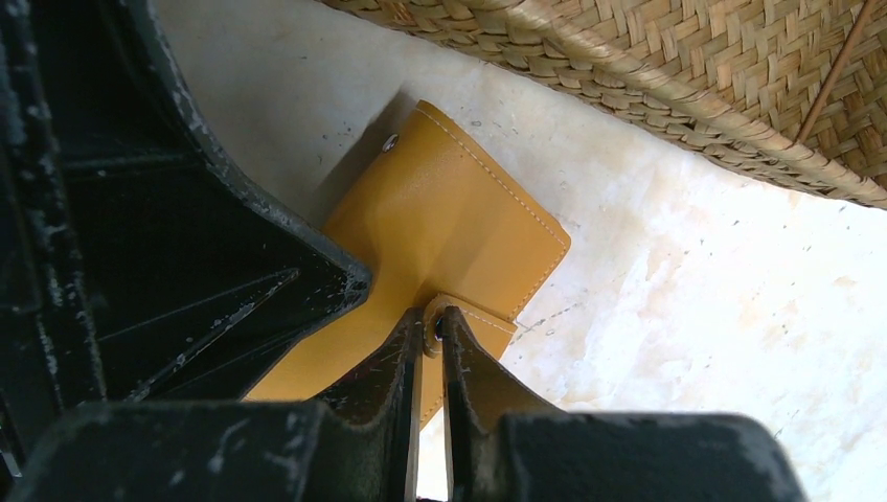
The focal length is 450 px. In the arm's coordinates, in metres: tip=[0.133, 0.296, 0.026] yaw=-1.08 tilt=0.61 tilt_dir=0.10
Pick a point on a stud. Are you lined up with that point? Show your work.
Stud: pixel (389, 141)
Going straight down, the gripper lands at: (420, 296)
Gap right in the image ≈ -0.011 m
Gap up in the image ≈ 0.056 m
Image right, in the arm's axes = (cos(yaw), sin(yaw)) = (cos(-1.08), sin(-1.08)) = (0.471, -0.882)
Image up, in the arm's axes = (-sin(yaw), cos(yaw)) = (0.882, 0.471)
Move = gap right * image right + gap up * image up = -0.011 * (0.471, -0.882) + 0.056 * (0.882, 0.471) = (0.044, 0.036) m
Goal = tip + move = (0.133, 0.296) + (0.044, 0.036) = (0.177, 0.332) m
Distance to move = sqrt(0.044^2 + 0.036^2) = 0.057 m
Lined up (within 0.02 m)? 0.057 >= 0.02, so no
